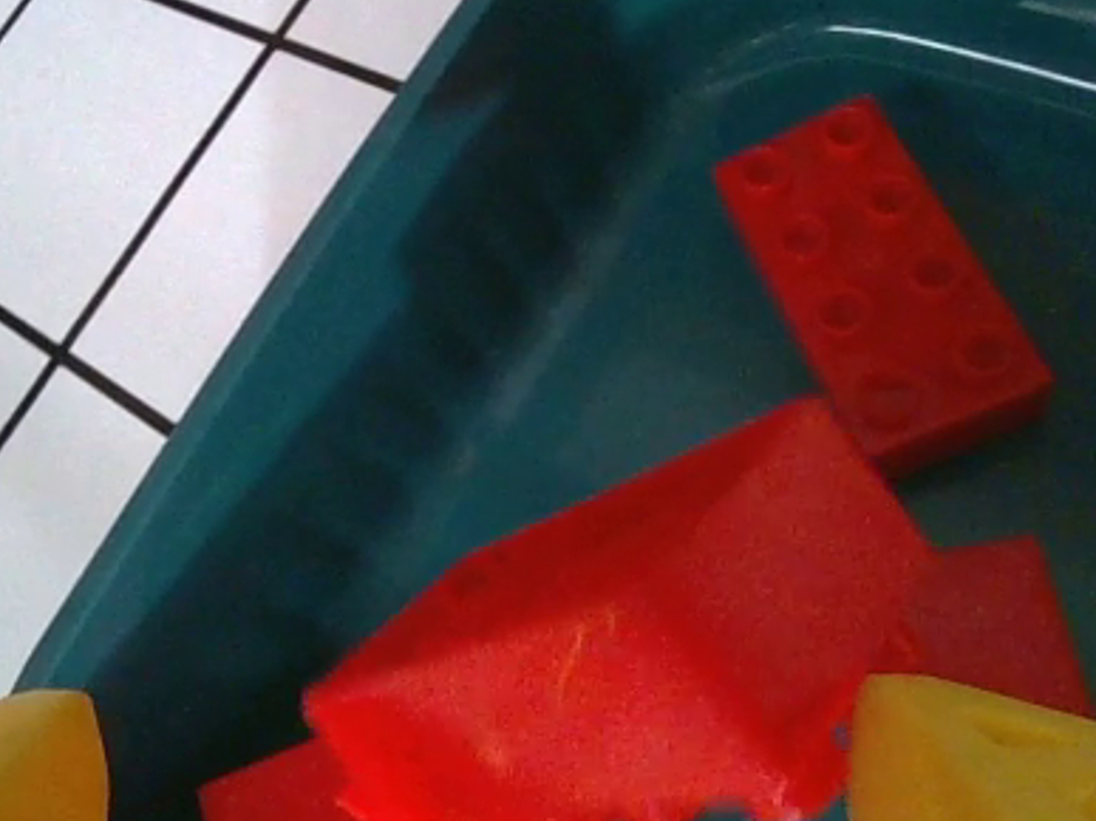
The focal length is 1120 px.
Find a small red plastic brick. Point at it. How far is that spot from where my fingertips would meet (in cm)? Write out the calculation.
Where the fingertips would meet: pixel (468, 744), depth ~ 9.3 cm
Small red plastic brick: pixel (927, 363), depth ~ 18.3 cm
Ahead = object depth - fingertip depth = 18.3 - 9.3 = 9.0 cm
Right of the fingertips ~ 7.7 cm
Down from the fingertips ~ -2.9 cm
Straight-line distance = sqrt(ahead**2 + right**2 + down**2) = sqrt(9.0**2 + 7.7**2 + (-2.9)**2) = 12.2 cm
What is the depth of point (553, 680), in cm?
12.5
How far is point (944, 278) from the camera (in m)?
0.187
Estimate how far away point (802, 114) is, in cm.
22.9
